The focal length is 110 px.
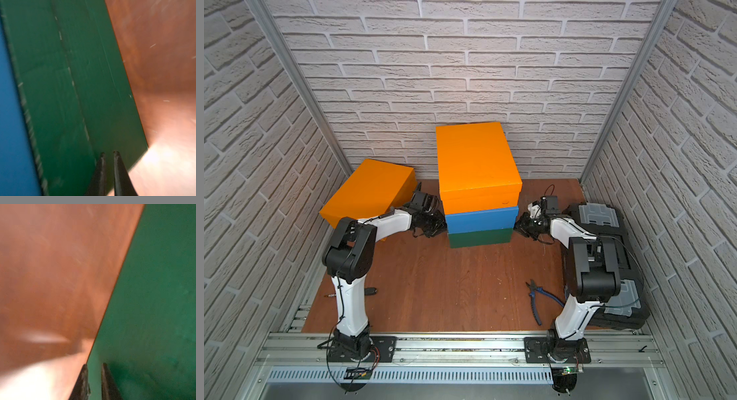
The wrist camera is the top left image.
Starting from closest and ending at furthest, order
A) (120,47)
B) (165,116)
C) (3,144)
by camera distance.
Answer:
(3,144) → (165,116) → (120,47)

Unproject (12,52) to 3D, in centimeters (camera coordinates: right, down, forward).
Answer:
(-5.3, -2.7, 7.7)

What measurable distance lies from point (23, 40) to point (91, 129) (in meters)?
0.080

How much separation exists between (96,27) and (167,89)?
0.342 ft

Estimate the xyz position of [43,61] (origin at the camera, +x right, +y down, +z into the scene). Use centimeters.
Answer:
(-3.9, -2.6, 8.7)

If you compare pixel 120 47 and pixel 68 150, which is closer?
pixel 68 150

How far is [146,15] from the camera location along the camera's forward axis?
110mm

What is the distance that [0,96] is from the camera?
7.9 centimetres

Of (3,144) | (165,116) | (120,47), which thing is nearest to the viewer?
(3,144)

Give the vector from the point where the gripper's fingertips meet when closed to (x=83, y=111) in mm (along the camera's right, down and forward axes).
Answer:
(-25, -38, 6)

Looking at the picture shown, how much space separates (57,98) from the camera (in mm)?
90

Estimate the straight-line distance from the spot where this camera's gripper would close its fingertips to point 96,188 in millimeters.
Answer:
34

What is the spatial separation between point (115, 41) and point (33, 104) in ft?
0.388

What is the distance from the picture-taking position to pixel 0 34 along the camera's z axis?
83 mm

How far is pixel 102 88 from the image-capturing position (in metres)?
0.118

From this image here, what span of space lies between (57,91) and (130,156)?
0.100 metres

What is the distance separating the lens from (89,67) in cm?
11.3

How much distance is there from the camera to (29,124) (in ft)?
0.249

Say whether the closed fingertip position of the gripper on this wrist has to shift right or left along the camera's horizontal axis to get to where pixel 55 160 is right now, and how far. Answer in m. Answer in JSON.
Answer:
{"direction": "left", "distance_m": 0.042}

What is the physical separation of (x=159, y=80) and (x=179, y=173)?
0.323 feet

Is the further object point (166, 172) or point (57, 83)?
point (166, 172)

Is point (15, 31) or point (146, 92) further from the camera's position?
point (146, 92)

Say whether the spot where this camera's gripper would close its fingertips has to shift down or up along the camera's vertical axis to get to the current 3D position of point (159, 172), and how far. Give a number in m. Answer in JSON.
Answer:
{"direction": "down", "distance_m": 0.038}

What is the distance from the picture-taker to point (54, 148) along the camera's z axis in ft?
0.279

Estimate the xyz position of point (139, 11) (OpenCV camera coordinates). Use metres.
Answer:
(0.046, -0.090, 0.115)

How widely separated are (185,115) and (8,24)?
0.515 feet

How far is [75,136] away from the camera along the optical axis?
9.4 centimetres
